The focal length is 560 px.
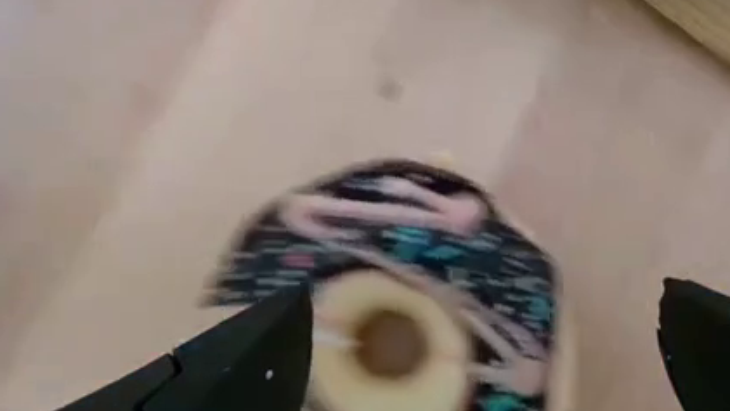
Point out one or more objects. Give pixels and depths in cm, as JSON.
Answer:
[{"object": "chocolate donut", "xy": [392, 335], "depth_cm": 11.7}, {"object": "worktop", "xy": [80, 89], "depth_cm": 16.4}]

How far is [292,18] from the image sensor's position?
0.162 metres

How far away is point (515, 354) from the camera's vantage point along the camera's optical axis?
0.113m

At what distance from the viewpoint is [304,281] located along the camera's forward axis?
120 millimetres

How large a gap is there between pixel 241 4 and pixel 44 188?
0.073 metres

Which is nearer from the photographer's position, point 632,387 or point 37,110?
point 632,387

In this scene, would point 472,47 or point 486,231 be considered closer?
point 486,231

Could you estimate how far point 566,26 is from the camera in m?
0.151

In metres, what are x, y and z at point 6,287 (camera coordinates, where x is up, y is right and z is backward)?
(-0.021, -0.091, -0.154)

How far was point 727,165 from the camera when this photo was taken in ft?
0.453

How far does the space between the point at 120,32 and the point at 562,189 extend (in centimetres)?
13.1

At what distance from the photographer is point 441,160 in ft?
0.486

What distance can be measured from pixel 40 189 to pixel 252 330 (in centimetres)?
10.3

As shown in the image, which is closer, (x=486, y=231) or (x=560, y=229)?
(x=486, y=231)

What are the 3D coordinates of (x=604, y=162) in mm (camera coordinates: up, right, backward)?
(11, 64, -143)

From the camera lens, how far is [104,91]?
0.163 metres

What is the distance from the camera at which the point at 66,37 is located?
16.8 cm
